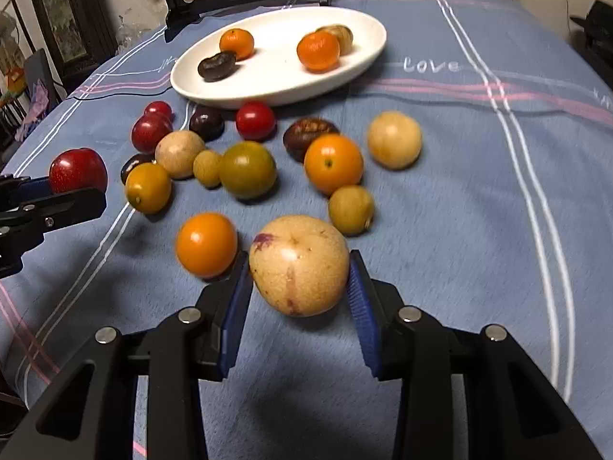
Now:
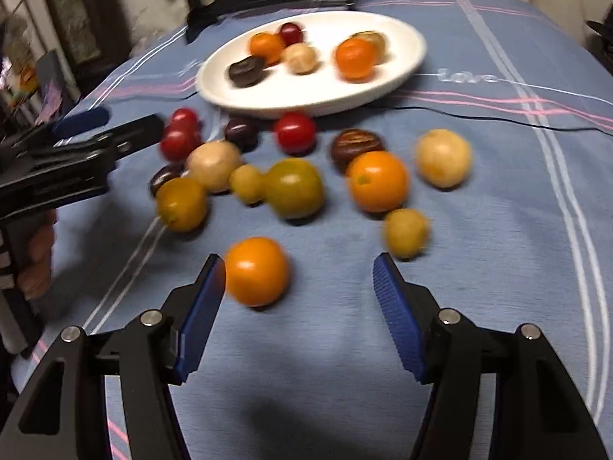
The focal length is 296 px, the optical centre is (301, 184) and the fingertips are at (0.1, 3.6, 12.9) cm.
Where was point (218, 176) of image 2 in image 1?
[182, 162]
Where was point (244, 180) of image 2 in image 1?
[205, 165]
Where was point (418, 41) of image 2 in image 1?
[383, 33]
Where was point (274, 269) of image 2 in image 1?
[222, 243]
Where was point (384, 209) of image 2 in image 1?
[332, 188]
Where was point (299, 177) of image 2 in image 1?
[249, 159]
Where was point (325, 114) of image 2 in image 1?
[287, 103]
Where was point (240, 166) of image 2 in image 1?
[201, 152]
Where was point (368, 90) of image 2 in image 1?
[324, 79]
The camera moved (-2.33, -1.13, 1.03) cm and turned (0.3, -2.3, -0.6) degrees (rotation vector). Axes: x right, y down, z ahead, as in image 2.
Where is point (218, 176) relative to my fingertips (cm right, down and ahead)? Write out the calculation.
In image 1: (182, 162)
Lens distortion: too large to triangulate
Depth by eye: about 20.9 cm
Right of the camera = (x - centre x) * depth / focal length = (218 - 301) * 20.9 / 296 = -5.9 cm
Down from the camera = (y - centre y) * depth / focal length = (176 - 184) * 20.9 / 296 = -0.6 cm
From the fingertips = (right, down, depth) - fingertips = (-5.9, -0.6, 20.9) - (0.1, 3.6, 12.9) = (-6.0, -4.2, 8.0) cm
Between the fingers? no
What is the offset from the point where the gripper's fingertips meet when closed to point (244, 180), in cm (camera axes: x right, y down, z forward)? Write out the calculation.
In image 1: (205, 165)
Lens distortion: too large to triangulate
Depth by eye: about 20.0 cm
Right of the camera = (x - centre x) * depth / focal length = (244 - 301) * 20.0 / 296 = -3.9 cm
Down from the camera = (y - centre y) * depth / focal length = (180 - 184) * 20.0 / 296 = -0.3 cm
From the fingertips = (right, down, depth) - fingertips = (-3.9, -0.3, 20.0) - (0.1, 3.6, 12.9) = (-4.0, -3.9, 7.1) cm
Between the fingers? no
